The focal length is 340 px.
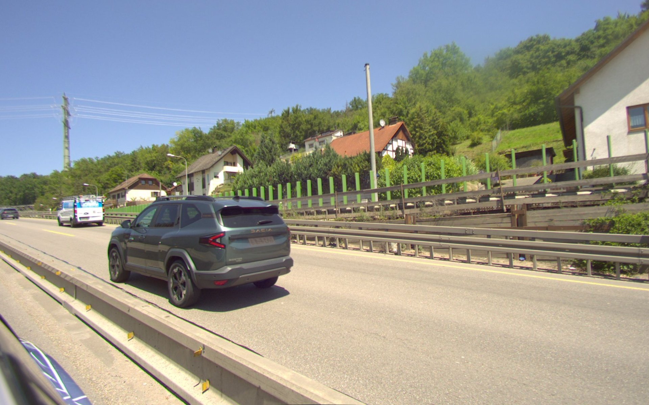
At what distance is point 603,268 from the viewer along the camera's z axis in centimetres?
761

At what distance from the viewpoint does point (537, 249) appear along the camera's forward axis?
7.70m

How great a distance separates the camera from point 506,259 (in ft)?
29.5

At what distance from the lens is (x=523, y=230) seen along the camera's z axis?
8.03m

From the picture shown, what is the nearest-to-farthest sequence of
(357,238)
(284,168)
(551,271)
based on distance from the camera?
(357,238), (551,271), (284,168)

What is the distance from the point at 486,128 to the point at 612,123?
36456 mm

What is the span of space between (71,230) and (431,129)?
2974 centimetres

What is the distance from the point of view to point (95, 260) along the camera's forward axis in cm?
976

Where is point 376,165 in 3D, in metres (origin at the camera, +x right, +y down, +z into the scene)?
(3.69, -2.27, 21.83)

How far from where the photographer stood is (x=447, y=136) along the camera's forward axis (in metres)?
30.3

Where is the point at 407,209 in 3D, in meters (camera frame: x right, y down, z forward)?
(3.02, 0.27, 11.56)

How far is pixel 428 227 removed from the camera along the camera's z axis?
960 centimetres

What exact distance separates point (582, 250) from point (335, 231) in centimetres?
642

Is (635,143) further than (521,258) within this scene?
Yes

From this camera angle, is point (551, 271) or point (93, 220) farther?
point (93, 220)

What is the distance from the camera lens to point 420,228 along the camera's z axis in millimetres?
9772

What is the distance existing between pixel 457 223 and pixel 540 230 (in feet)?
6.78

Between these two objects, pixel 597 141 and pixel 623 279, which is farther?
pixel 597 141

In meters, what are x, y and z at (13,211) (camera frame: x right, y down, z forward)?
(-38.54, 1.23, 42.42)

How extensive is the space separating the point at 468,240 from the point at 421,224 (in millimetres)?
1997

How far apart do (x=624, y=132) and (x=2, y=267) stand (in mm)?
25394

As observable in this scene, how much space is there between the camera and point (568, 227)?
8073mm

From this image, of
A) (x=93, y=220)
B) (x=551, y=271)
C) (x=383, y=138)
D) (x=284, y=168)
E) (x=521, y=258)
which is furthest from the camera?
(x=383, y=138)
